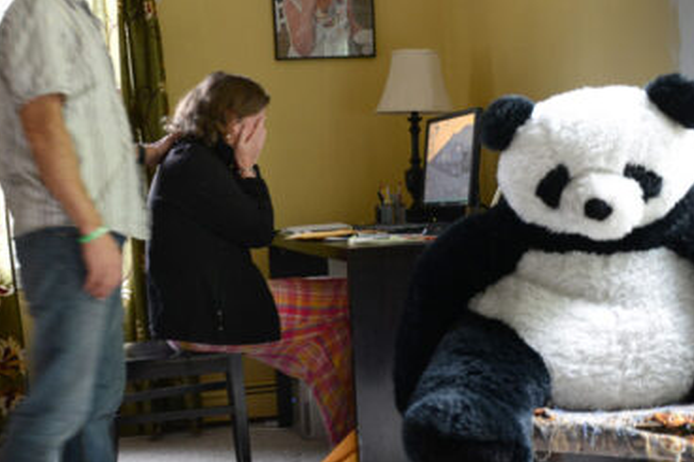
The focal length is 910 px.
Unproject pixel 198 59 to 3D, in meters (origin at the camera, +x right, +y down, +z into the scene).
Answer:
(-0.53, -0.62, 3.26)

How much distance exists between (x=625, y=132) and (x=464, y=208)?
1.21m

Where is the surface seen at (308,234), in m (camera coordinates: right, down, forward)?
(-0.11, 0.01, 2.53)

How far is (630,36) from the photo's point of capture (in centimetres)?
209

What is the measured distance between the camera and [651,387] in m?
1.45

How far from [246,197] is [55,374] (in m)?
0.72

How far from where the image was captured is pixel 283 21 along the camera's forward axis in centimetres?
329

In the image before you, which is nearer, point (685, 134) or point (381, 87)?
point (685, 134)

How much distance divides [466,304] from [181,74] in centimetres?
199

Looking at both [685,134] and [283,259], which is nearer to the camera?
[685,134]

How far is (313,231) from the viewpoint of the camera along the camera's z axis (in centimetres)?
269

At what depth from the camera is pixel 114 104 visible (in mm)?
1770

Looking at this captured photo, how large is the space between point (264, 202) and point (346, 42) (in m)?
1.26

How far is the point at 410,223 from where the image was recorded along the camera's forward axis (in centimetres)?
291

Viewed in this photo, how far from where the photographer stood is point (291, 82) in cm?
331

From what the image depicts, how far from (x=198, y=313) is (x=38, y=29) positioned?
80 cm

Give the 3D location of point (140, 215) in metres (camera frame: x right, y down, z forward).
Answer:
(-0.41, -0.03, 1.81)

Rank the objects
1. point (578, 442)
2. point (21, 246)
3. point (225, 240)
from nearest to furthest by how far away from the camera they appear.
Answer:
point (578, 442), point (21, 246), point (225, 240)

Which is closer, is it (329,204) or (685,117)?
(685,117)

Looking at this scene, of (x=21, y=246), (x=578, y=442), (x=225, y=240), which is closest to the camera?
(x=578, y=442)

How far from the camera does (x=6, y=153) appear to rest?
5.54 ft

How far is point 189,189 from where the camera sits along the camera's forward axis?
83.9 inches

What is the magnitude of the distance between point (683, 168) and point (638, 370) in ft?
1.05
